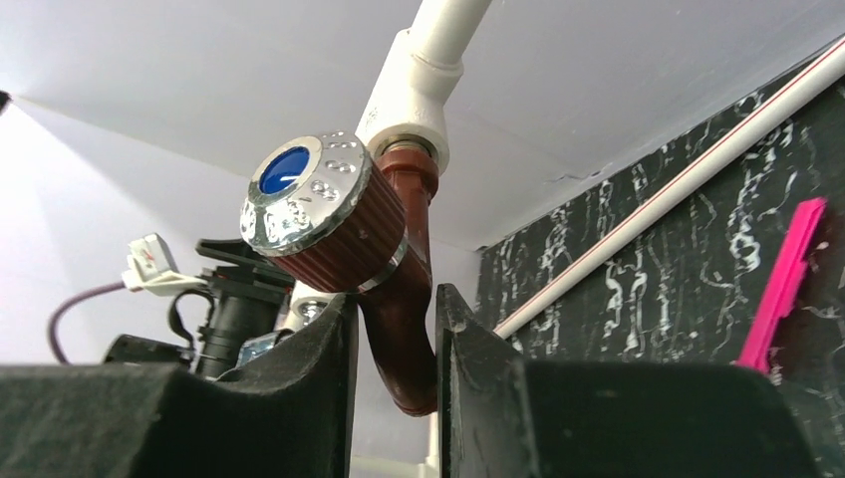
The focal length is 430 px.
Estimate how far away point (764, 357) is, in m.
0.36
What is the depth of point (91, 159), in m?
0.80
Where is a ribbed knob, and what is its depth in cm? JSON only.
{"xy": [324, 211], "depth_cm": 10.7}
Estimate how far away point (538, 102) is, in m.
0.57
